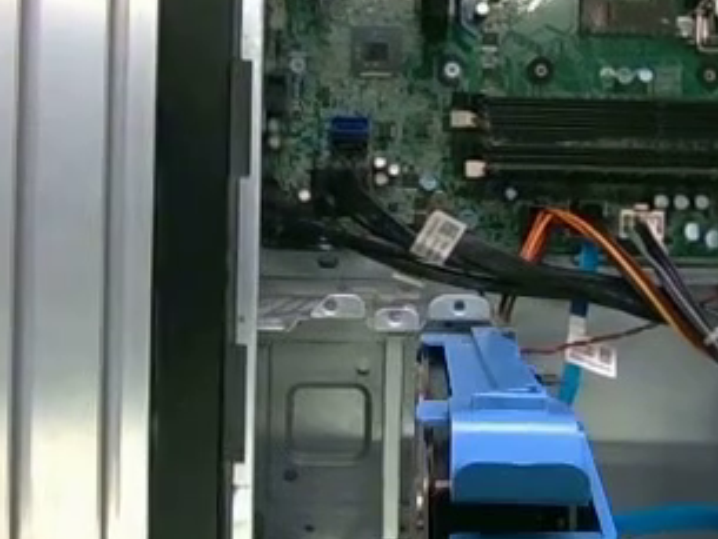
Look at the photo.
| the spot at pixel (135, 358) depth value (metres) | 0.430 |
| the spot at pixel (180, 264) depth value (metres) | 0.249 |
| the spot at pixel (629, 476) depth value (metres) | 0.422 |
